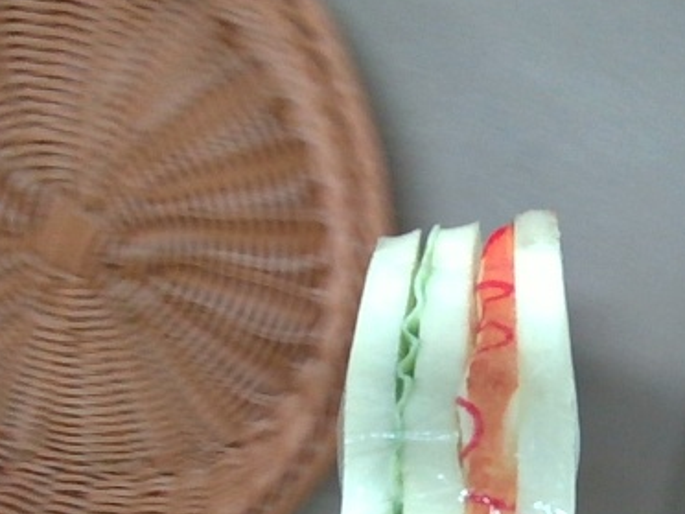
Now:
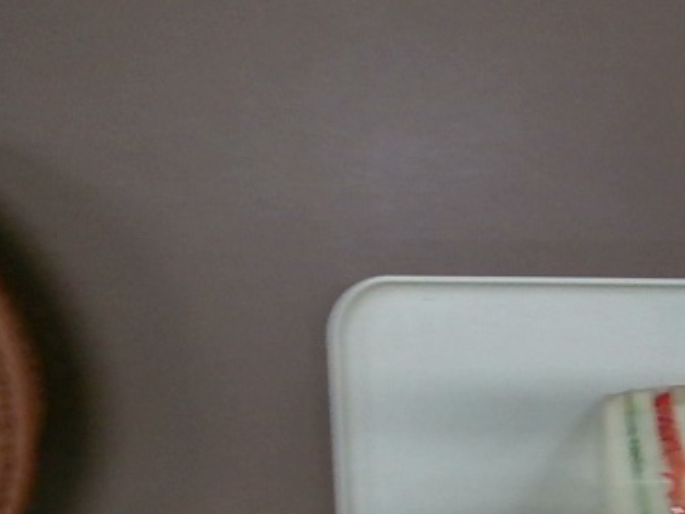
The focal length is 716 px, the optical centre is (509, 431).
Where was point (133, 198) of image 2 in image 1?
[552, 90]
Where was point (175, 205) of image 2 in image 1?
[605, 112]
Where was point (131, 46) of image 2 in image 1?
out of view
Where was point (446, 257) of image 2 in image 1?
out of view
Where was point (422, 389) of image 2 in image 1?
out of view
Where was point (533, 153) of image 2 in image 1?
out of view
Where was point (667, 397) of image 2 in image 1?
out of view
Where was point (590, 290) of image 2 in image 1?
out of view
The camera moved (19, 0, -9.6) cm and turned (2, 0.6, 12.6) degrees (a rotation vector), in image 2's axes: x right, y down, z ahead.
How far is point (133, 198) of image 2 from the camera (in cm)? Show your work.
Same point in image 1: (552, 90)
Lens distortion: small
Without the rotation = (552, 90) rotated by (-2, -0.6, -12.6) degrees = (472, 120)
Parallax in x = 472 - 133 = 339 px
Pixels from centre = 472 - 509 = -37 px
Depth = (focal length × move right - pixels from centre × move ahead) / parallax = (716 × 19 - (-37) × (-9.6)) / 339 = (13604 - 355.2) / 339 = 13248.8 / 339 = 39.1 cm
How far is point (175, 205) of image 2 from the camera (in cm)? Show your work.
Same point in image 1: (605, 112)
Lens distortion: small
Without the rotation = (605, 112) rotated by (-2, -0.6, -12.6) degrees = (528, 129)
Parallax in x = 528 - 175 = 353 px
Pixels from centre = 528 - 509 = 19 px
Depth = (focal length × move right - pixels from centre × move ahead) / parallax = (716 × 19 - 19 × (-9.6)) / 353 = (13604 - (-182.4)) / 353 = 13786.4 / 353 = 39.1 cm
